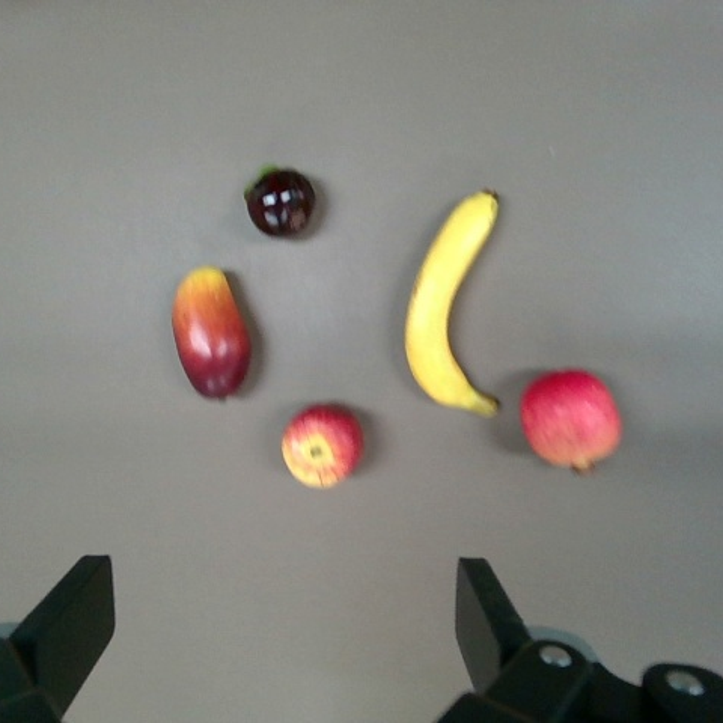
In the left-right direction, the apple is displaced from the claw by 11 mm right.
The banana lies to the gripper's right.
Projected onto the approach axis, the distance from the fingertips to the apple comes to 334 mm.
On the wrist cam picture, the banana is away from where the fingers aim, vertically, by 87 mm up.
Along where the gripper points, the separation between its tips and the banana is 342 mm.
